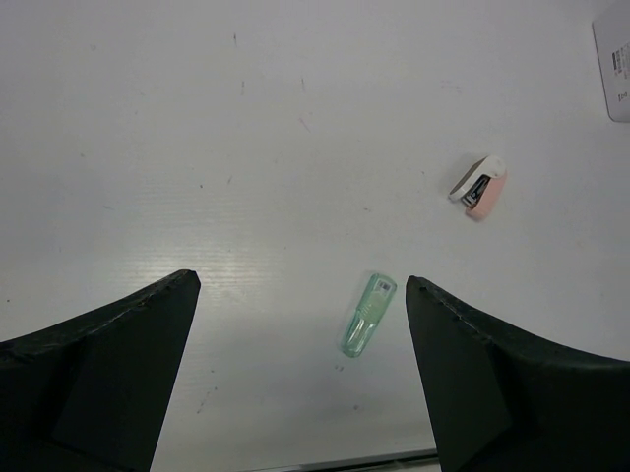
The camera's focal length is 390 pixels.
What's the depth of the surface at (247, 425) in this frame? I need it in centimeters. 34.8
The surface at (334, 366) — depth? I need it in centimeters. 36.9
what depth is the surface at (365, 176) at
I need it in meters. 0.406
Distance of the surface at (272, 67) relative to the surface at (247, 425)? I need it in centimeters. 35.8
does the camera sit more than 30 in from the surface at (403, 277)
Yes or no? No.
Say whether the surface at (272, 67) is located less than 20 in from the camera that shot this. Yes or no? Yes.
